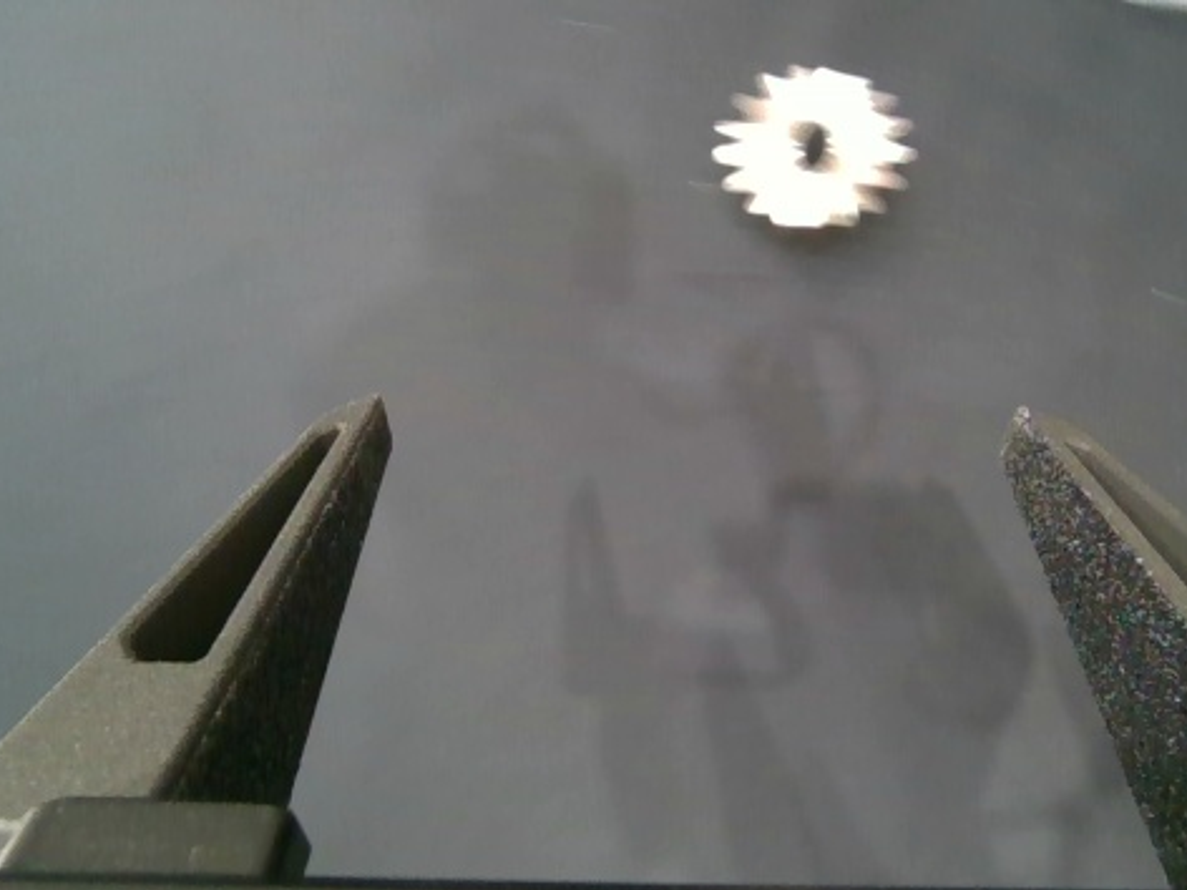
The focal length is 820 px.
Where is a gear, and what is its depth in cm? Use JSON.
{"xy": [816, 149], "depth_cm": 22.2}
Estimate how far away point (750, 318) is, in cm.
23.9
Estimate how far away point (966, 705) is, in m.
0.23
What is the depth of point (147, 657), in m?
0.08
